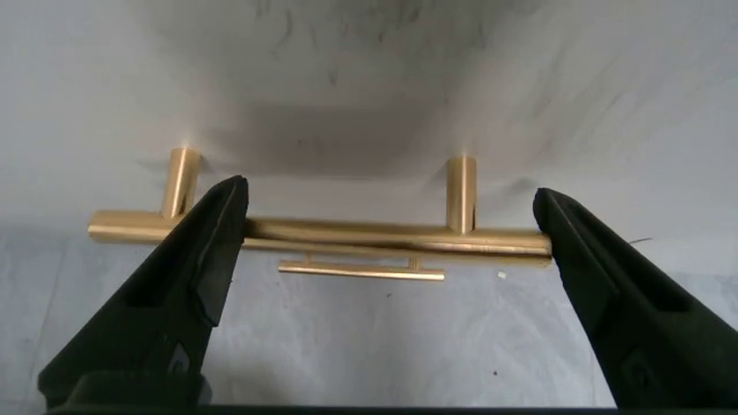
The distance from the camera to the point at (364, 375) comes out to 51.4 cm.
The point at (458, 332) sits 51.3 cm from the camera.
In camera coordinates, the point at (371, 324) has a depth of 52.3 cm.
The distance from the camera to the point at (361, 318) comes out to 52.5 cm.
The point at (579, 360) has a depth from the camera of 49.7 cm.
